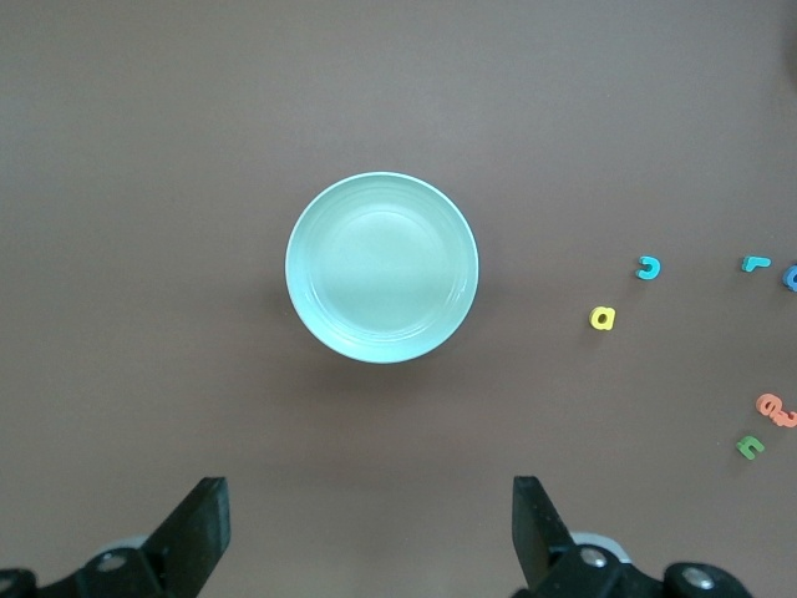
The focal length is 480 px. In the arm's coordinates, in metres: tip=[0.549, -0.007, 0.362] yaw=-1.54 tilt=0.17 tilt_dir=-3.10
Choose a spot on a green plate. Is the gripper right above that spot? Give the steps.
Green plate: pixel (382, 258)
Going straight down, the gripper lands at: (391, 276)
Gap right in the picture ≈ -0.008 m
Gap up in the picture ≈ 0.020 m
Picture right, in the arm's axes = (cos(yaw), sin(yaw)) = (cos(-1.54), sin(-1.54)) = (0.031, -1.000)
Picture up, in the arm's axes = (-sin(yaw), cos(yaw)) = (1.000, 0.031)
Move = gap right × picture right + gap up × picture up = -0.008 × (0.031, -1.000) + 0.020 × (1.000, 0.031) = (0.020, 0.009) m
Goal = tip + move = (0.549, -0.007) + (0.020, 0.009) = (0.569, 0.002) m
Distance to move = √(0.020² + 0.009²) = 0.022 m
Lined up (within 0.02 m)? 0.022 ≥ 0.02, so no
